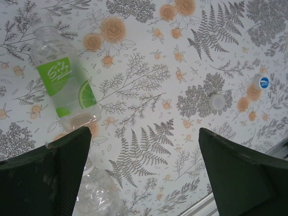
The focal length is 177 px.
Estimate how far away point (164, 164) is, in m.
0.343
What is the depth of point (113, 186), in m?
0.319
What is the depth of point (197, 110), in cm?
35.4
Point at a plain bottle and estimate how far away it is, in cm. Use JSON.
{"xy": [96, 193], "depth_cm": 31.2}
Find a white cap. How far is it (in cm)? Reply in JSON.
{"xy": [216, 101], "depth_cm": 35.0}
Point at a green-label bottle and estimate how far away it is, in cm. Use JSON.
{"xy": [68, 85], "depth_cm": 23.1}
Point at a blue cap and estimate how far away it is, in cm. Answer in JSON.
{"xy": [264, 81], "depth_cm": 37.6}
